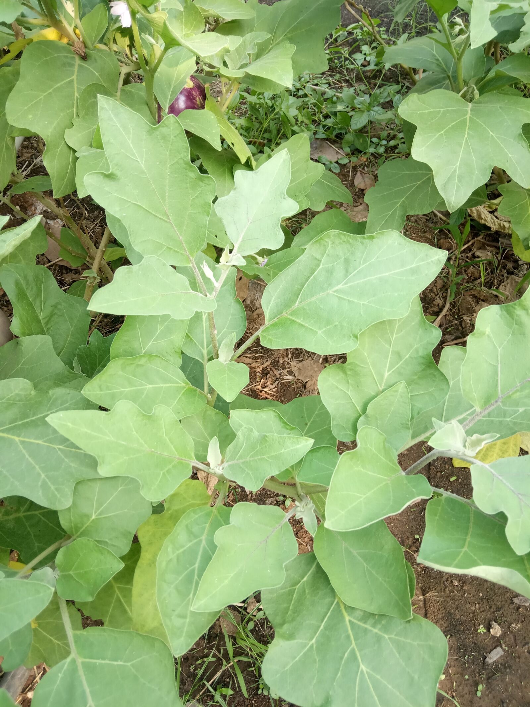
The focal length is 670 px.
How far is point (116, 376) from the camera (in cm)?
58.9
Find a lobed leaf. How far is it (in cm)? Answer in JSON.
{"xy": [370, 485], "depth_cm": 53.7}
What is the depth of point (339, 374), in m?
0.61
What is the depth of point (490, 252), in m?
1.12
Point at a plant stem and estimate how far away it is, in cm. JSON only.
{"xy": [143, 66], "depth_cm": 70.6}
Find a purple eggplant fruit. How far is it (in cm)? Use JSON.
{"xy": [187, 98], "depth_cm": 77.7}
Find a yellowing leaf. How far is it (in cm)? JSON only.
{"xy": [495, 451], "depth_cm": 84.2}
